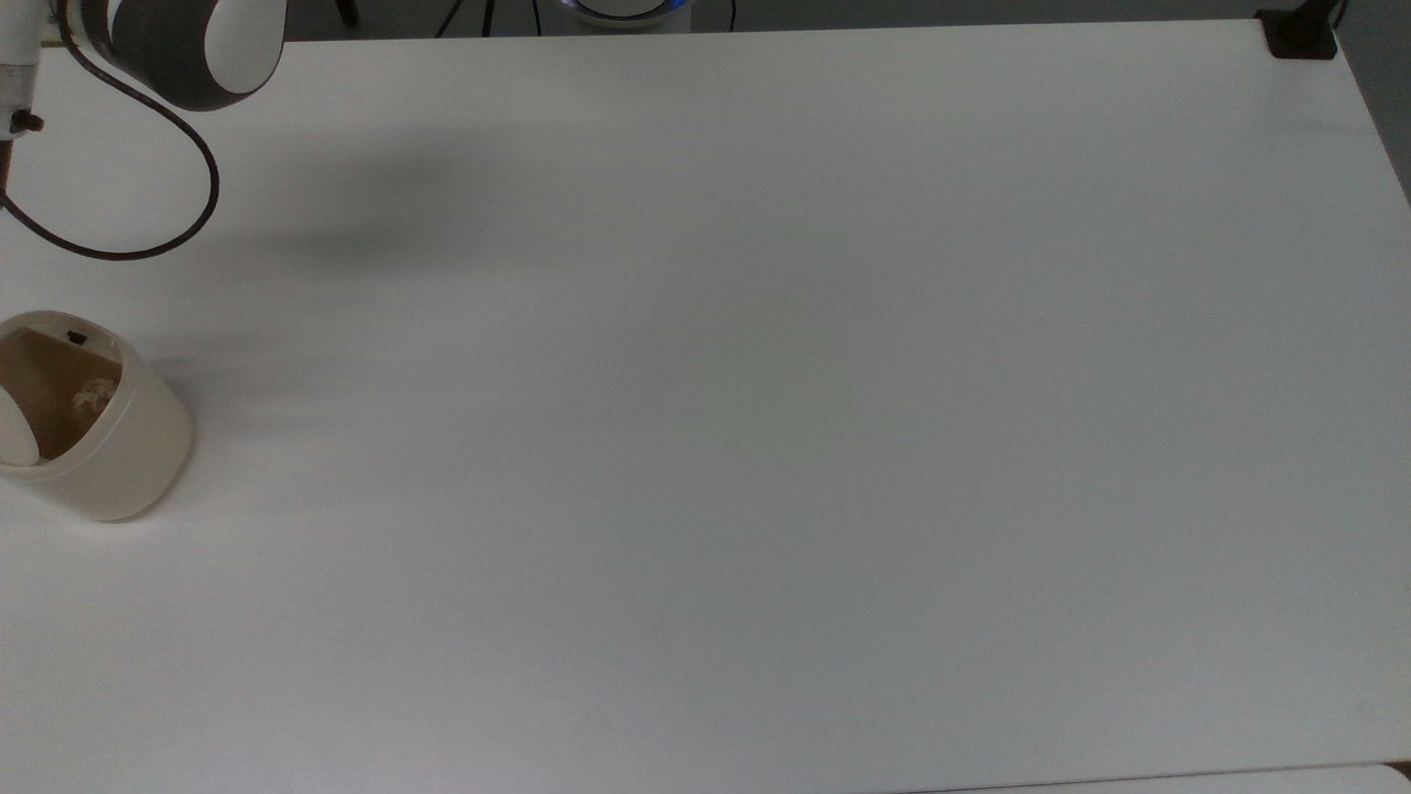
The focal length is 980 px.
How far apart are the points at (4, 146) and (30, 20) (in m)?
0.087
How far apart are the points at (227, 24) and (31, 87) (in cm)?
12.5
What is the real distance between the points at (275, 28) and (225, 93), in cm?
5.2
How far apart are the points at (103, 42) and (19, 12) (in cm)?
4.5
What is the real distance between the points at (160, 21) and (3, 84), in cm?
9.7
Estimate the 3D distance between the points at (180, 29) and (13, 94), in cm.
10.6
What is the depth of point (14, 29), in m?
0.561
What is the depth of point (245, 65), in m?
0.608
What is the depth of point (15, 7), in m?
0.555
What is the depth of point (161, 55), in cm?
58.0
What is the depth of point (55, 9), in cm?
59.9
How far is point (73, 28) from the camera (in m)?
0.603
